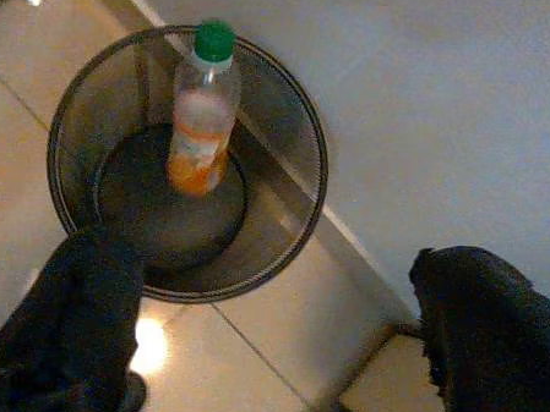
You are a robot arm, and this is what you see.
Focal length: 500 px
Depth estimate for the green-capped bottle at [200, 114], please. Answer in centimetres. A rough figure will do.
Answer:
~44 centimetres
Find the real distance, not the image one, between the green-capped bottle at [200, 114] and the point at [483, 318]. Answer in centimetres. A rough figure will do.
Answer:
~39 centimetres
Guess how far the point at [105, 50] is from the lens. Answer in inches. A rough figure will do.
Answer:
~18 inches
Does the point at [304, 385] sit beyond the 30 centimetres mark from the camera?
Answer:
Yes
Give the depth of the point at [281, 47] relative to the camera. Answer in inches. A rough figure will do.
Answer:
~17 inches
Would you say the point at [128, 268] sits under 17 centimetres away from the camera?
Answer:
Yes
